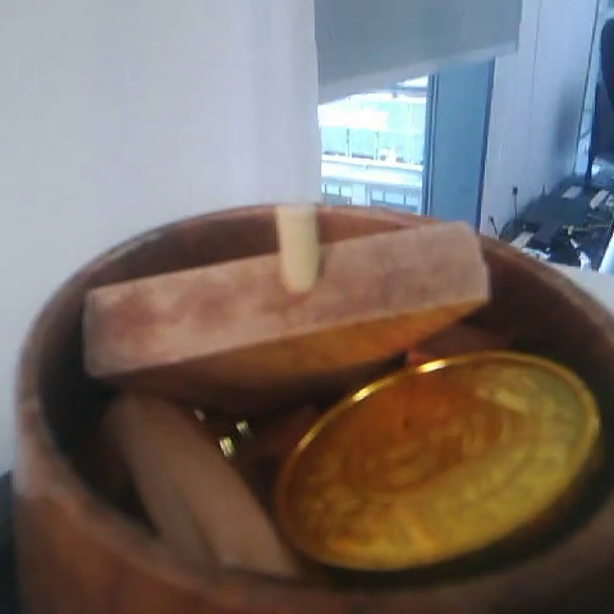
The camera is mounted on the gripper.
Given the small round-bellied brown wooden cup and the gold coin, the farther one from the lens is the gold coin.
